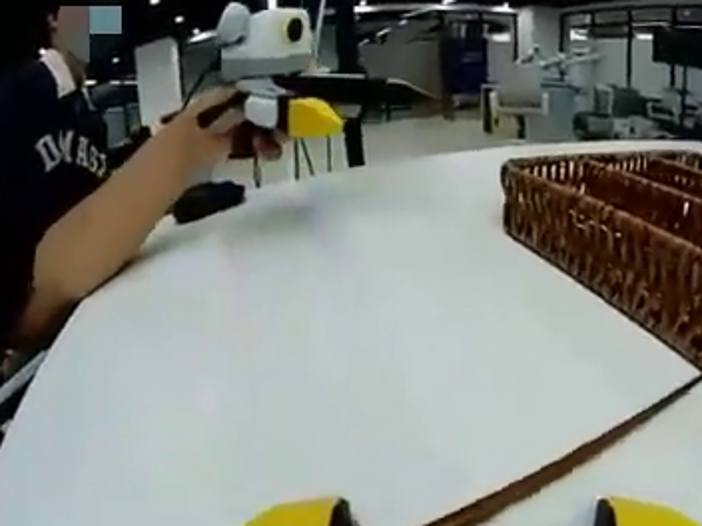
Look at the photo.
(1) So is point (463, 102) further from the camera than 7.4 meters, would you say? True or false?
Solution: False.
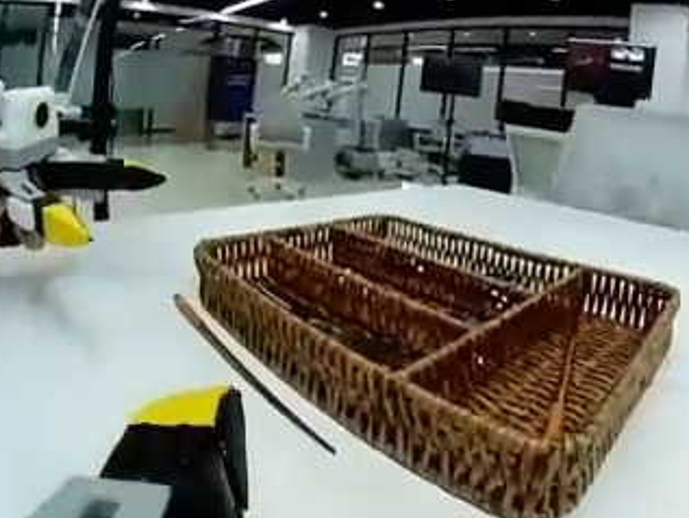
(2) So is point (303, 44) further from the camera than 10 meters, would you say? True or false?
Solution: False.
